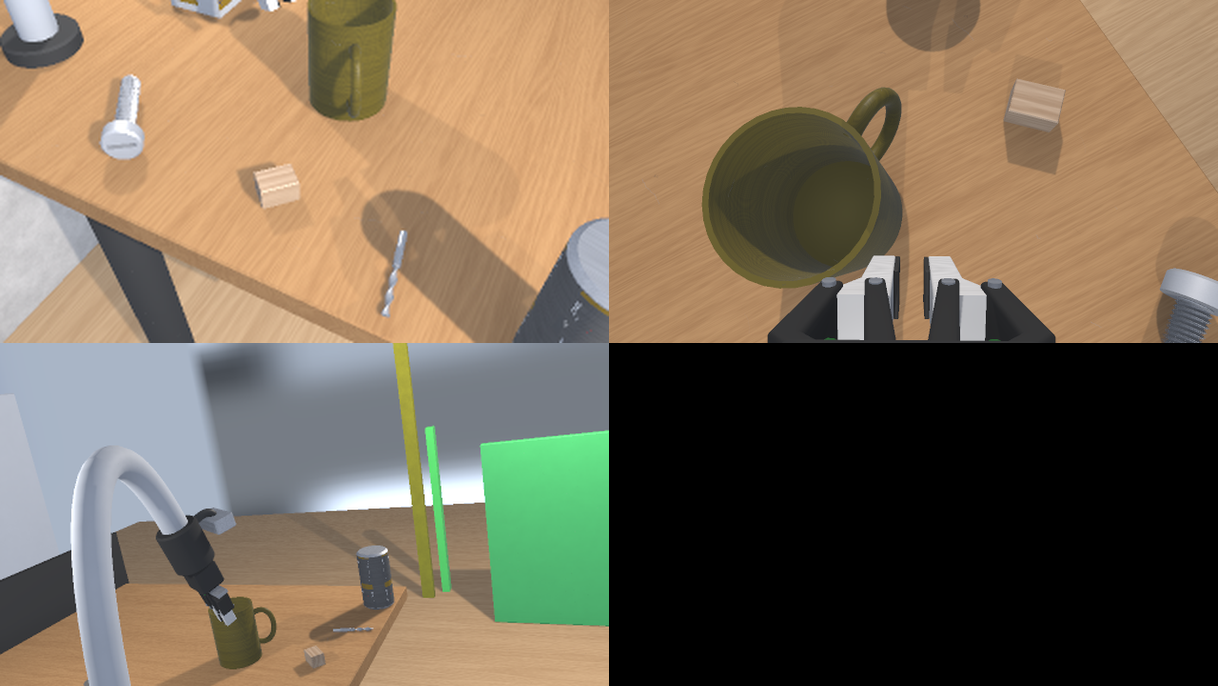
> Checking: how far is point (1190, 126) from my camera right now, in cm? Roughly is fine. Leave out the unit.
116
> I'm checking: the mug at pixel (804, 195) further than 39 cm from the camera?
No
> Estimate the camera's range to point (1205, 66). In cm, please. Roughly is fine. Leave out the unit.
119
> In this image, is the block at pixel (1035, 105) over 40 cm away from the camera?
No
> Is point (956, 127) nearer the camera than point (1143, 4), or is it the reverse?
point (956, 127)
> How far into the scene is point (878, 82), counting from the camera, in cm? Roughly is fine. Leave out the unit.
29
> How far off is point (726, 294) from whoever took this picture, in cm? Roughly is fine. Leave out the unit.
27
